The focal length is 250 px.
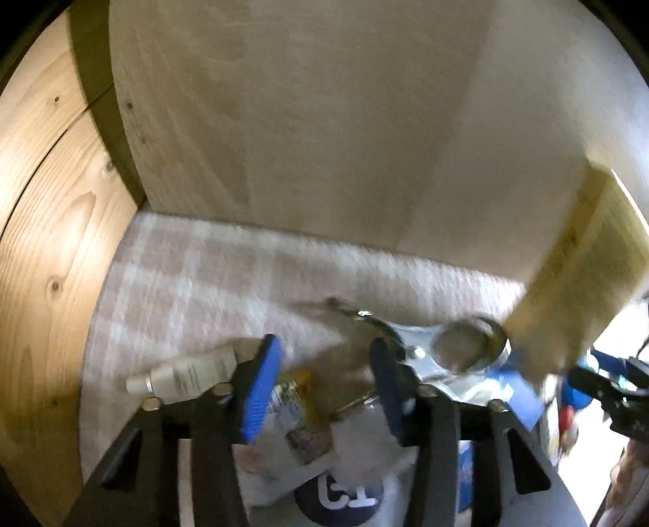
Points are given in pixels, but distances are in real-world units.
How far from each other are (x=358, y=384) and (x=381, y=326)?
3.4 cm

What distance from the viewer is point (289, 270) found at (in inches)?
5.58

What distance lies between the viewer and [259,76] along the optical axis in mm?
73

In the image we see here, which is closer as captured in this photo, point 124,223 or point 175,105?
point 175,105

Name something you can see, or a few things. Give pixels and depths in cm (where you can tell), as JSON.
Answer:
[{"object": "wooden panel", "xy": [48, 243]}, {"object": "amber bottle", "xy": [298, 389], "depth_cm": 11.2}, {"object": "white tube", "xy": [183, 375], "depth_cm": 10.3}, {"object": "crumpled plastic bag", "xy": [308, 457], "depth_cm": 9.7}]

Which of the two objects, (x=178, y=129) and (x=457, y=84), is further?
(x=178, y=129)

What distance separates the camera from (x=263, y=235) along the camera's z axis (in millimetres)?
149

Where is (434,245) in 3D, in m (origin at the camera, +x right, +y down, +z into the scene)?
(0.065, -0.018, 0.140)

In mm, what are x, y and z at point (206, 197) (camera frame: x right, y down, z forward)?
(-72, -47, 133)

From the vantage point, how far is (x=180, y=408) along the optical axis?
0.06 meters

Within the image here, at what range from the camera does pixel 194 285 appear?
133mm

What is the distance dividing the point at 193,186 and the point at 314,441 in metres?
0.15

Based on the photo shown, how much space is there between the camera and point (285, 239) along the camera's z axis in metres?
0.15

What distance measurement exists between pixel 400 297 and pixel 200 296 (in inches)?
4.57

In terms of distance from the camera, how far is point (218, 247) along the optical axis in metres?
0.14

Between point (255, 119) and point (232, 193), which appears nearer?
point (255, 119)

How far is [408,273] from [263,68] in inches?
5.25

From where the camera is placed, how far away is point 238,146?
10.4cm
